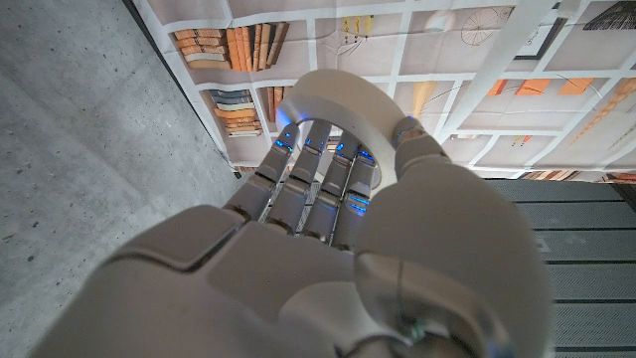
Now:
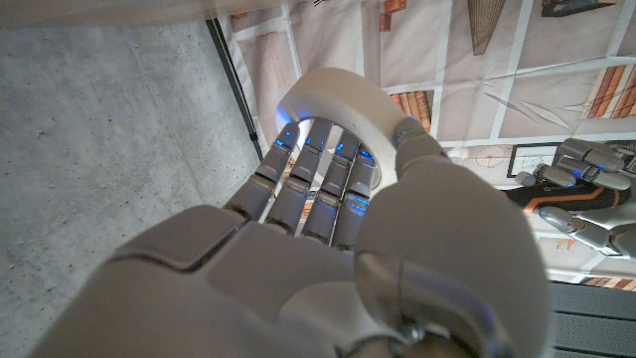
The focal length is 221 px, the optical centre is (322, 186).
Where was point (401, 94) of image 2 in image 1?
out of view
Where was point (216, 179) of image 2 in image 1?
[64, 68]
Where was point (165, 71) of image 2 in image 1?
out of view
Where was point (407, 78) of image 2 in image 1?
out of view
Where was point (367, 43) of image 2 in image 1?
out of view
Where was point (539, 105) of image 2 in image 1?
out of view
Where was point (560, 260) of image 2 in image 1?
[511, 157]
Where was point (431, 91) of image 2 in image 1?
out of view
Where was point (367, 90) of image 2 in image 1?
moved
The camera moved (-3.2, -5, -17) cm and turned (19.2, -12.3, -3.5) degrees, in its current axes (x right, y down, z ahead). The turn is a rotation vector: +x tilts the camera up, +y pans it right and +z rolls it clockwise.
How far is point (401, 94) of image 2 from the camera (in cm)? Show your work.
Same point in image 1: out of view, so can't triangulate
Estimated depth ≈ 59.6 cm
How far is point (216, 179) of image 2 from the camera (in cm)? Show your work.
Same point in image 1: (64, 68)
Lens distortion: small, but non-square pixels can throw off triangulation
Estimated depth ≈ 78.4 cm
